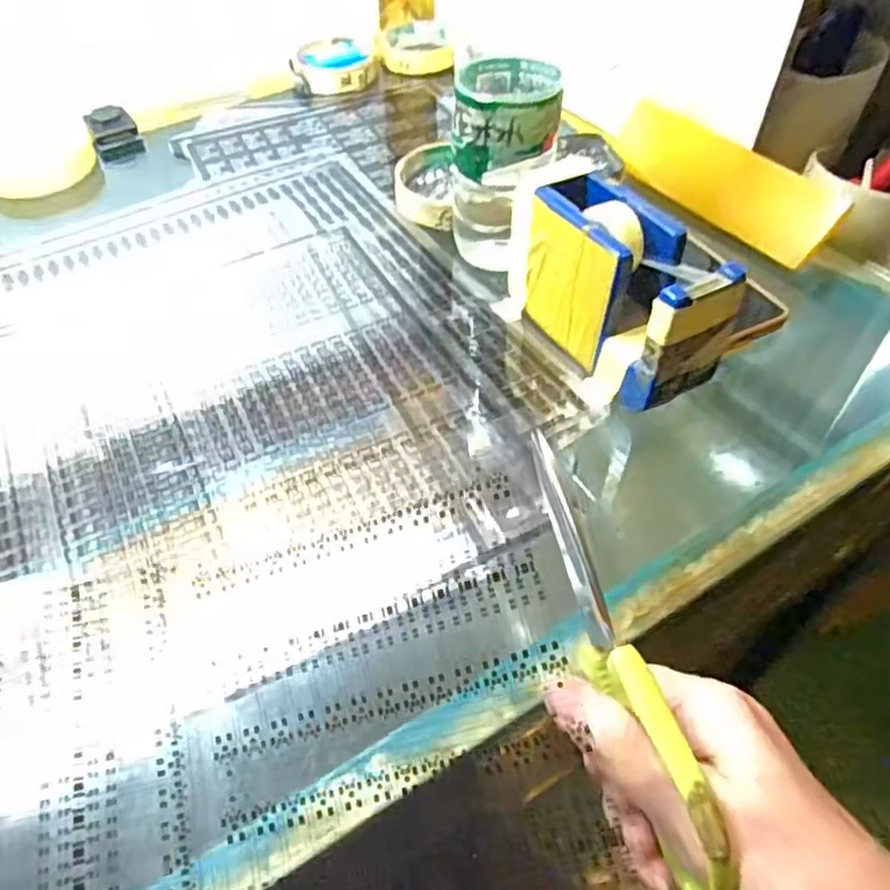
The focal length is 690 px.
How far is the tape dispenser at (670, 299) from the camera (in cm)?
38.0
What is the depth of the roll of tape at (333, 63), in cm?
69.2
